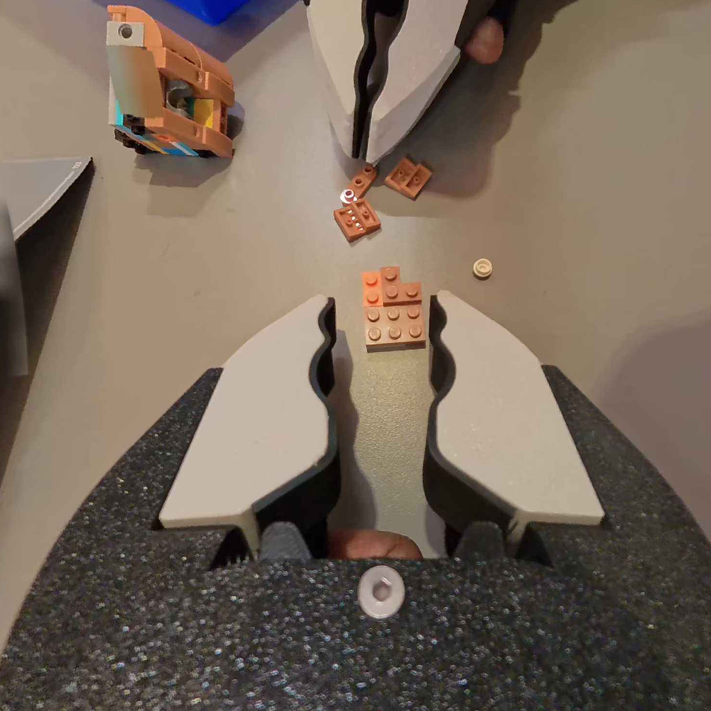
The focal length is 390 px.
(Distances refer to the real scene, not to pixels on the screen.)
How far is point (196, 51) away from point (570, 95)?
186mm

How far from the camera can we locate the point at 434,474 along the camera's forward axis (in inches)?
2.90

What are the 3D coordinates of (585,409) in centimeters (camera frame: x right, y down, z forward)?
(4.8, 1.1, 7.9)

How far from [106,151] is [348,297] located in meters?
0.153

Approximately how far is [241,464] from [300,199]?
146mm

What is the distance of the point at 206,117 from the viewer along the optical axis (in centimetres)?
18.4

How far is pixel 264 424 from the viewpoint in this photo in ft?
0.267

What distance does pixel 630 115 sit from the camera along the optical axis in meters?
0.179

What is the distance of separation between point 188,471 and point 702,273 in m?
0.203

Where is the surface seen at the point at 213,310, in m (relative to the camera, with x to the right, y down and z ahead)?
(-0.061, -0.020, 0.173)

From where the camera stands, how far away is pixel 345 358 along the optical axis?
0.529 ft

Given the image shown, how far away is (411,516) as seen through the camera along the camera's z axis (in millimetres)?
143

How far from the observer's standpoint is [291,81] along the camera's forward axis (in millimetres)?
206

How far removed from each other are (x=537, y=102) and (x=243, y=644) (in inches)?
9.45

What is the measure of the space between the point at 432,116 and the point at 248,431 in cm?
18.8

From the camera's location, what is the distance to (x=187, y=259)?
181mm

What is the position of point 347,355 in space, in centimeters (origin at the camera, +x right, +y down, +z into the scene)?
(-0.3, -0.1, 16.1)

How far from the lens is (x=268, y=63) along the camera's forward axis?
211 mm
